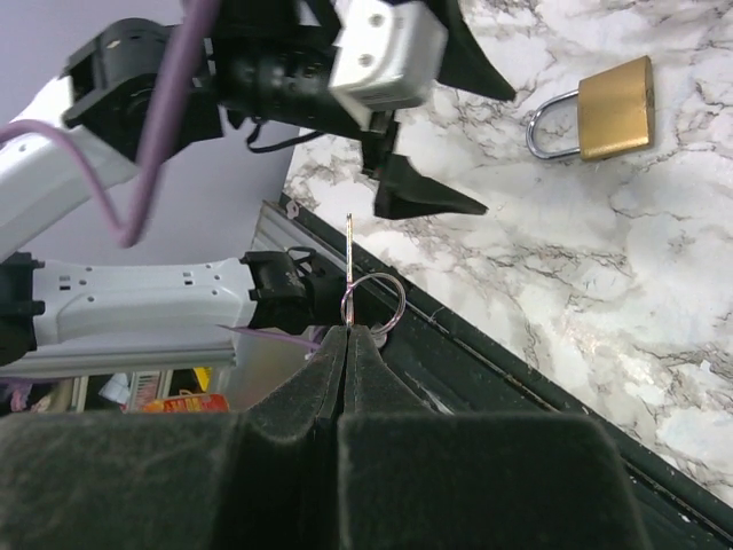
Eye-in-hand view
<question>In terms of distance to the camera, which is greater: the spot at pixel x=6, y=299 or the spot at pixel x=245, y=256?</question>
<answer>My answer is the spot at pixel x=245, y=256.</answer>
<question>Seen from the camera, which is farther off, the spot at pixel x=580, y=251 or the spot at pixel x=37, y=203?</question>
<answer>The spot at pixel x=580, y=251.</answer>
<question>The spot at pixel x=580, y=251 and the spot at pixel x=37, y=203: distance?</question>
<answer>Around 39.6 cm.</answer>
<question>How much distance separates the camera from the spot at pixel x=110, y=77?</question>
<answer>Looks like 25.0 cm.</answer>
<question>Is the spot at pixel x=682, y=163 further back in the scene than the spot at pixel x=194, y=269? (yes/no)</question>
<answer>no</answer>
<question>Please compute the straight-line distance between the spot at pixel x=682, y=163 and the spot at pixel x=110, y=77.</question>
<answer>Around 37.5 cm.</answer>
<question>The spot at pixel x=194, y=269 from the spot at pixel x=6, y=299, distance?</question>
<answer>About 15.6 cm.</answer>
